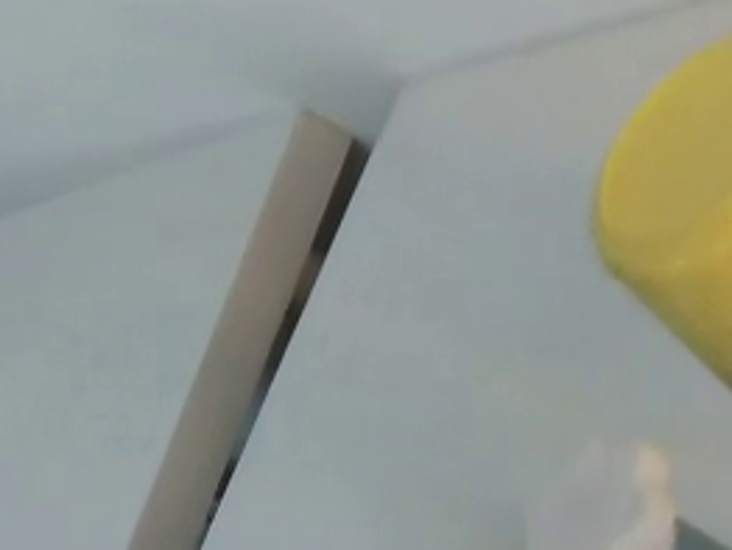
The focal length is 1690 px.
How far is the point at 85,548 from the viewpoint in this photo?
0.852m

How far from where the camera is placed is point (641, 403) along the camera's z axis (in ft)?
1.880

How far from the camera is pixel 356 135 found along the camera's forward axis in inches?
35.54

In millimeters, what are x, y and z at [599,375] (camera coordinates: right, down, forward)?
(80, 35, 598)

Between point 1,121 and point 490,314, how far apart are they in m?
0.511

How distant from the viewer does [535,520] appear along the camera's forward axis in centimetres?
32.7

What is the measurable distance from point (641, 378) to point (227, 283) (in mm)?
341

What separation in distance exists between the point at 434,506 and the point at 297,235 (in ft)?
0.984

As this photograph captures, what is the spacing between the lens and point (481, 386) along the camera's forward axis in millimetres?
647

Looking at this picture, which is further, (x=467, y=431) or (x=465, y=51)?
(x=465, y=51)

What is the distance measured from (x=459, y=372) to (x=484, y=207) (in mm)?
82

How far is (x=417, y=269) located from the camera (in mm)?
728

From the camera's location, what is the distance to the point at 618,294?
0.611m

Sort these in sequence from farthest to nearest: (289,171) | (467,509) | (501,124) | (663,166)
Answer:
1. (289,171)
2. (501,124)
3. (467,509)
4. (663,166)

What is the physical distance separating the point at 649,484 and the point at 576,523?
0.051 feet

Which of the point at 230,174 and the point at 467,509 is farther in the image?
the point at 230,174

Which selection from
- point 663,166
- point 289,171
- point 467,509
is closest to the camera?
point 663,166

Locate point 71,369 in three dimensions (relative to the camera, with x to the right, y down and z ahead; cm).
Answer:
(-17.4, 5.6, 99.2)

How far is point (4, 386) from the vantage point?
1067 mm

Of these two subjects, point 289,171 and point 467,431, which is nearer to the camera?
point 467,431

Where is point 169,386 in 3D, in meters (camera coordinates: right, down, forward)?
(-0.101, 0.057, 0.872)

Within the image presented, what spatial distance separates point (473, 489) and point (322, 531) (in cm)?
8.7

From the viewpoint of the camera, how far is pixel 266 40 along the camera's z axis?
2.757 feet
